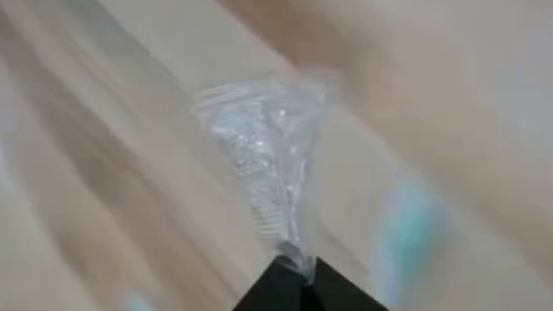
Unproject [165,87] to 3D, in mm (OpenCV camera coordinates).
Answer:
(-60, -36, 271)

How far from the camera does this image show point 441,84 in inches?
7.76

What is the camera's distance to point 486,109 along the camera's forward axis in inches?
7.38

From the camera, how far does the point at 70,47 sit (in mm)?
318

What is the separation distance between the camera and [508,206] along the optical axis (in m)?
0.179

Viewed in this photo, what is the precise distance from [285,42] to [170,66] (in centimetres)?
7.0

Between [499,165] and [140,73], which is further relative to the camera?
[140,73]

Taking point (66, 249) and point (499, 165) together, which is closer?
point (499, 165)

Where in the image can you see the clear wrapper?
[263,142]

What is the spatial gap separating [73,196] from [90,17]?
11.2 cm

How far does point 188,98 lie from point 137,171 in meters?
0.050

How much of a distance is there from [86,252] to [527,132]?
0.233 metres

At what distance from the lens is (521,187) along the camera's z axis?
6.99 inches

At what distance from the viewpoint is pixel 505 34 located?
7.42 inches

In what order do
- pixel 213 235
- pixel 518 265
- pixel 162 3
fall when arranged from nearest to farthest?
pixel 518 265 < pixel 213 235 < pixel 162 3

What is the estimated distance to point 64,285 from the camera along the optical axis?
0.952 feet

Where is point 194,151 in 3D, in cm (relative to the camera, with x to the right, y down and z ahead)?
(-4.2, -0.2, 25.4)

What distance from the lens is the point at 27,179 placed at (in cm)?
32.3
